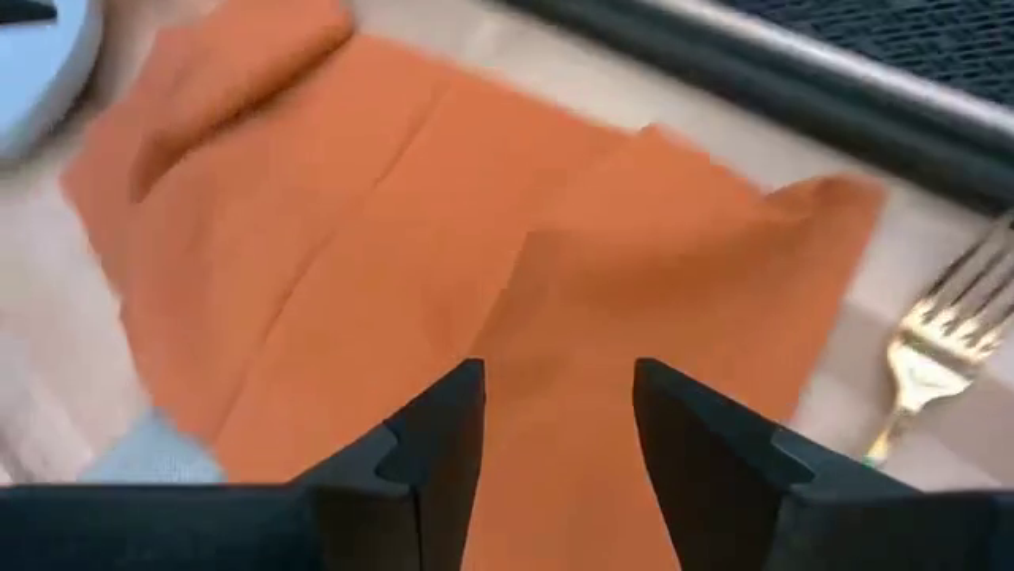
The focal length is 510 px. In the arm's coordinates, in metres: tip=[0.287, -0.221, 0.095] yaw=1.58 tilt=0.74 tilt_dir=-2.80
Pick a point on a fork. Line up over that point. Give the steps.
Fork: pixel (935, 352)
Going straight down, the gripper lands at: (610, 418)
Offset right in the picture ≈ 0.112 m
Offset up in the picture ≈ 0.020 m
Picture right, in the arm's axes = (cos(yaw), sin(yaw)) = (cos(1.58), sin(1.58)) = (-0.009, 1.000)
Picture up, in the arm's axes = (-sin(yaw), cos(yaw)) = (-1.000, -0.009)
Move = offset right × picture right + offset up × picture up = 0.112 × (-0.009, 1.000) + 0.020 × (-1.000, -0.009) = (-0.021, 0.112) m
Target = tip + move = (0.287, -0.221) + (-0.021, 0.112) = (0.266, -0.109) m
Distance to move = √((-0.021)² + 0.112²) = 0.114 m
Lined up to begin with (within 0.02 m)? 0.114 ≥ 0.02, so no
